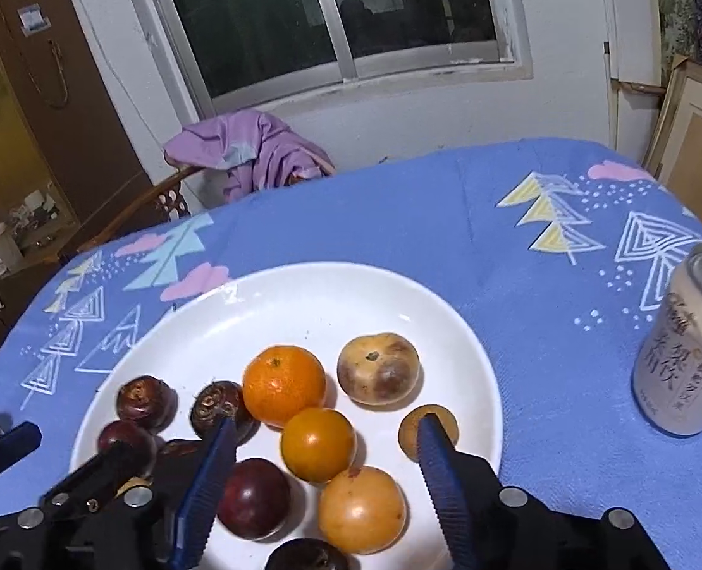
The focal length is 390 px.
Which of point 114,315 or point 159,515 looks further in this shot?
point 114,315

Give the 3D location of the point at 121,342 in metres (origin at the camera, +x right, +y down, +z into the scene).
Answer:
(-0.223, 0.052, 0.329)

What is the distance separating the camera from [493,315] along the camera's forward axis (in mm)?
252

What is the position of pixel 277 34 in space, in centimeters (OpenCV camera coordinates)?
(-23.4, -86.6, 111.9)

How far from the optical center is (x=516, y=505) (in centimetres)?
6.8

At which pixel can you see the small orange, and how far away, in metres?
(318, 443), 0.165 metres

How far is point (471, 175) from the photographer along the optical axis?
401 millimetres

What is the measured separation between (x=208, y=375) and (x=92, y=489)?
155mm

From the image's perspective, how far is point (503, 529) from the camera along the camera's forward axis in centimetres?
6.5

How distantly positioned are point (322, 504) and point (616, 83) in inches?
55.43

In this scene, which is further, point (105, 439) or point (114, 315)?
point (114, 315)

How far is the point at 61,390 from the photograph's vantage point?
298 mm

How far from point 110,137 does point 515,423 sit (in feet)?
4.669

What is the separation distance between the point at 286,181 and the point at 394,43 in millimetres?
722

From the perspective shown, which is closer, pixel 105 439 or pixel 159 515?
pixel 159 515

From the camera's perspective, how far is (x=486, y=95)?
1071 millimetres

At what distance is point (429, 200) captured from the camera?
0.379 m

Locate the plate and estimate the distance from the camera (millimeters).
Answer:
[326,297], 275 millimeters

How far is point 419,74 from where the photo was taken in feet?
3.639
